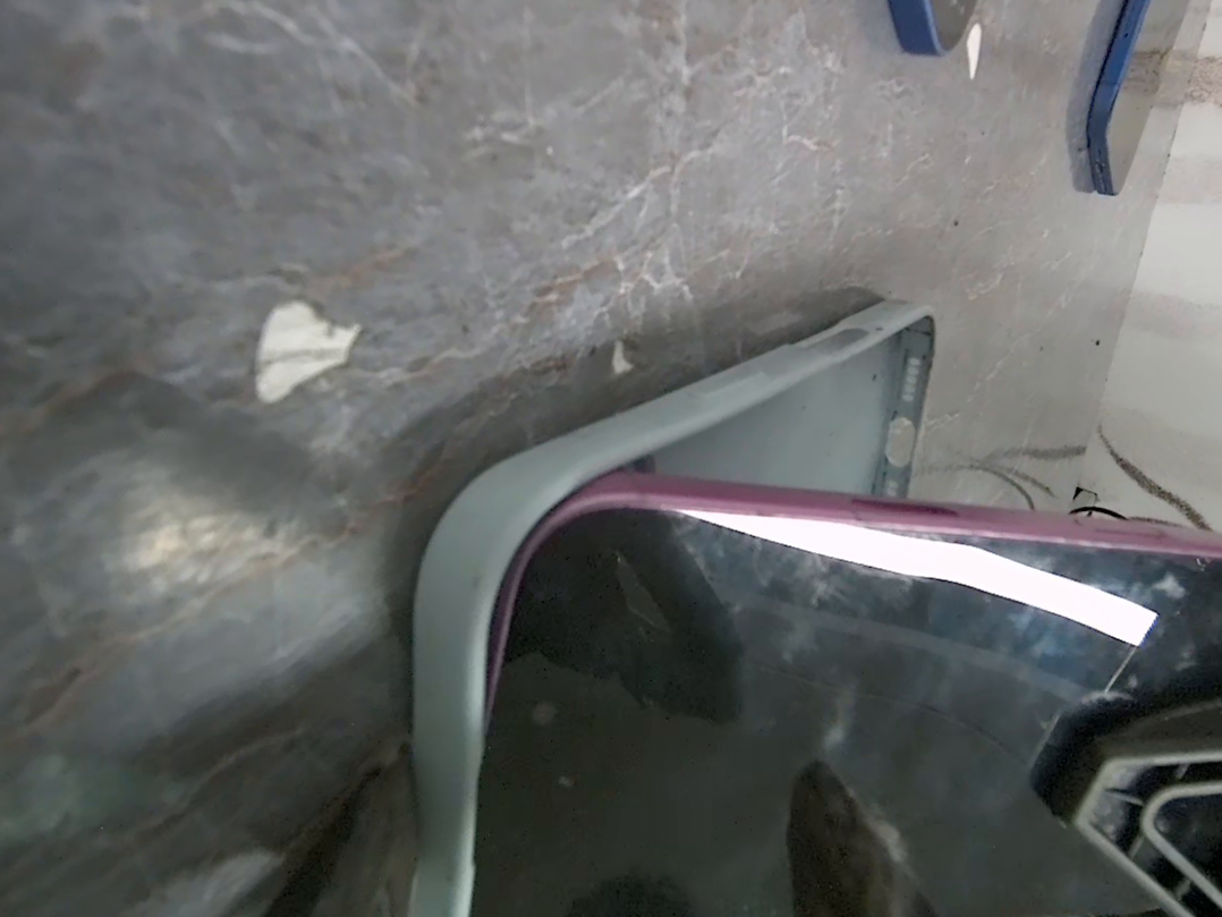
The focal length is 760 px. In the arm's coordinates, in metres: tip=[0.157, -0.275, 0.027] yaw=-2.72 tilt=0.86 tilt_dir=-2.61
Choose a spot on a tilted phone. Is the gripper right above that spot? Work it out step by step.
Tilted phone: pixel (719, 719)
Going straight down, the gripper lands at: (585, 790)
Error right in the image ≈ 0.017 m
Error up in the image ≈ 0.003 m
Image right, in the arm's axes = (cos(yaw), sin(yaw)) = (cos(-2.72), sin(-2.72)) = (-0.912, -0.409)
Image up, in the arm's axes = (-sin(yaw), cos(yaw)) = (0.409, -0.912)
Move = error right × image right + error up × image up = 0.017 × (-0.912, -0.409) + 0.003 × (0.409, -0.912) = (-0.014, -0.010) m
Goal = tip + move = (0.157, -0.275) + (-0.014, -0.010) = (0.143, -0.285) m
Length of the move = √((-0.014)² + (-0.010)²) = 0.017 m
Lined up (within 0.02 m)? 0.017 < 0.02, so yes
